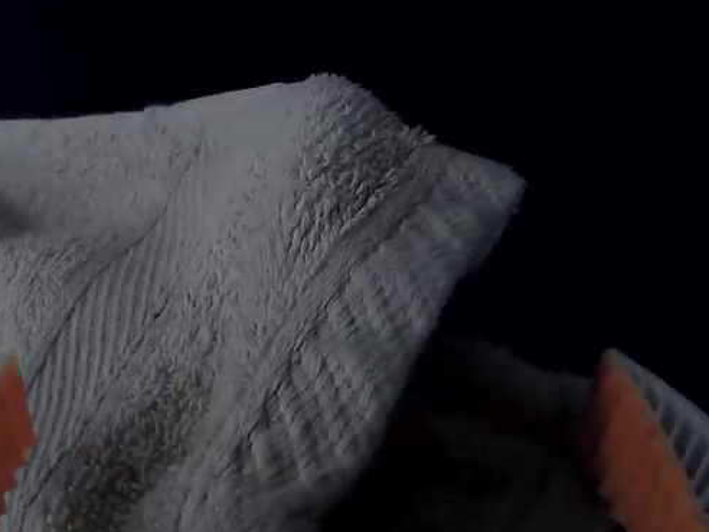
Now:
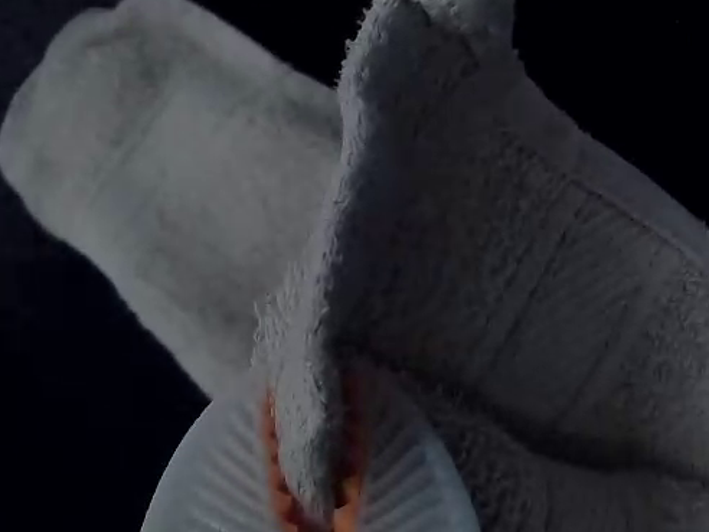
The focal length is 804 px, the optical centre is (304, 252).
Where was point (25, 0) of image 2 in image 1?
out of view
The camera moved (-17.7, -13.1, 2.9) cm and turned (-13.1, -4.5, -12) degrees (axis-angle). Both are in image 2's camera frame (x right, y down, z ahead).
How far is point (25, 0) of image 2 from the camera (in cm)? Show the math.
Match in image 1: out of view, so can't triangulate
Depth by eye ≈ 37.3 cm
